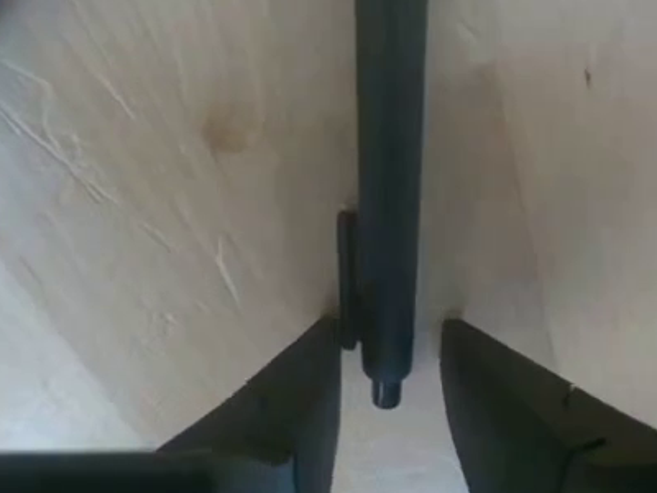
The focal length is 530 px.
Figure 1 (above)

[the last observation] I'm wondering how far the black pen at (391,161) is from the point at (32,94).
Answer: approx. 0.052 metres
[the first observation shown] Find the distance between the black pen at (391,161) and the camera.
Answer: approx. 0.078 metres
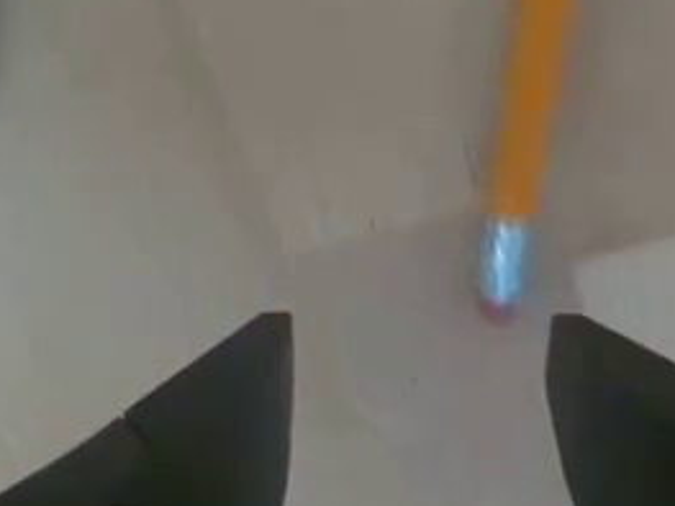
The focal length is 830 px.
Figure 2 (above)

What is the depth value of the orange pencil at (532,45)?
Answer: approx. 0.117 metres
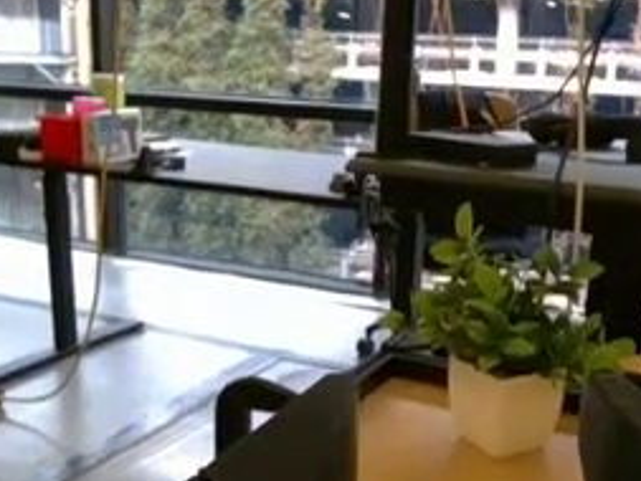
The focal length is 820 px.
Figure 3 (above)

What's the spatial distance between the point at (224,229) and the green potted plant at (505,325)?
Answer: approx. 3.273 metres
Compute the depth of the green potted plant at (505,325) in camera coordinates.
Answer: approx. 0.553 metres
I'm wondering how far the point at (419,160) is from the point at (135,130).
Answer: approx. 1.503 metres
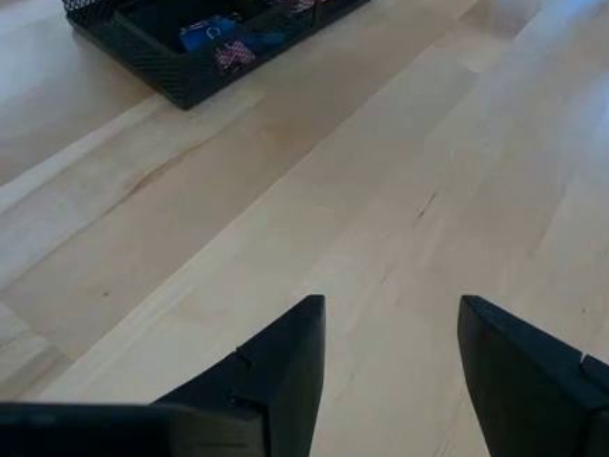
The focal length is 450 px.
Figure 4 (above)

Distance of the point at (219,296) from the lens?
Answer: approx. 0.210 metres
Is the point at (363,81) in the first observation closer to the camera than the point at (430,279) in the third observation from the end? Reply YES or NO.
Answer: YES
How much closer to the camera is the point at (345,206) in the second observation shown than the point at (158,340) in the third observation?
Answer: 3.067 metres
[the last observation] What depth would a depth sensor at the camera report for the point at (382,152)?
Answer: approx. 0.276 metres
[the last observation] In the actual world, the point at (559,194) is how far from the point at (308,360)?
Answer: approx. 0.261 metres
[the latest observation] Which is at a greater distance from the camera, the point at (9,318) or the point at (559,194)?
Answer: the point at (559,194)
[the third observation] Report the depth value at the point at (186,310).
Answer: approx. 3.503 metres
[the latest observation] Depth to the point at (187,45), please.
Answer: approx. 0.289 metres
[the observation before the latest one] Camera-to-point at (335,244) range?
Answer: approx. 3.551 metres
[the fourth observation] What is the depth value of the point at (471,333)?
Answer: approx. 0.088 metres
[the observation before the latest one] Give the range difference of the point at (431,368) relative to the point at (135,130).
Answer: approx. -1.720 metres
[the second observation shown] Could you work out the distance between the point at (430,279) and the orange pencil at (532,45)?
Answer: approx. 0.042 metres
